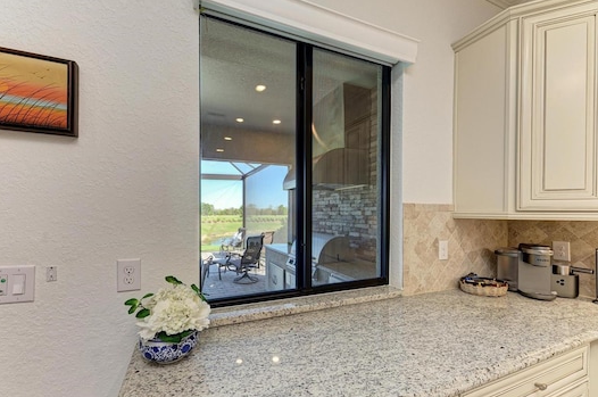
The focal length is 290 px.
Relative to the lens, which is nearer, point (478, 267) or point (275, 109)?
point (275, 109)

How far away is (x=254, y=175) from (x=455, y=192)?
1.27 metres

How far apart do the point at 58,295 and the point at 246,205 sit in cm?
81

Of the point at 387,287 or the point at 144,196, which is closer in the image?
the point at 144,196

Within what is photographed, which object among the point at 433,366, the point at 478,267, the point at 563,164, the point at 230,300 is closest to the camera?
the point at 433,366

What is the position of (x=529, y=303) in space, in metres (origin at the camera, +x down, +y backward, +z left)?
(0.56, -1.58, -1.21)

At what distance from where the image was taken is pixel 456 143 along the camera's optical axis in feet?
6.17

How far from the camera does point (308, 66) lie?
1.52m

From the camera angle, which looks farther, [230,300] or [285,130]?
[285,130]

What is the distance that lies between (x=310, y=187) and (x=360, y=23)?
0.85 metres

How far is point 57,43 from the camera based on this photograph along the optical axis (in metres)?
0.97

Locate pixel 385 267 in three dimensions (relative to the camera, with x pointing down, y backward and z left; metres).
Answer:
(0.42, -1.73, -0.51)

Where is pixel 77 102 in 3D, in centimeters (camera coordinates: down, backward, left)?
(-34, -99, 79)

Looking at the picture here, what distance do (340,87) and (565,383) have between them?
167 cm

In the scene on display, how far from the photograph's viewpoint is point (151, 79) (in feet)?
3.65

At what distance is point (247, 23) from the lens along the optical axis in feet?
4.34

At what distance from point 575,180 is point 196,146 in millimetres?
1778

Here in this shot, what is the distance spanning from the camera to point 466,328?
120 centimetres

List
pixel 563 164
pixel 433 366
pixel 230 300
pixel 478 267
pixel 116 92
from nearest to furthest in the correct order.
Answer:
pixel 433 366 → pixel 116 92 → pixel 230 300 → pixel 563 164 → pixel 478 267

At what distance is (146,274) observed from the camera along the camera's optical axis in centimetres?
106

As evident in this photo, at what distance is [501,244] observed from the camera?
2080mm

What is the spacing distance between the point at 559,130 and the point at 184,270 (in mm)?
1890

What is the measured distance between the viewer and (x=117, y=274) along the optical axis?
1016 mm
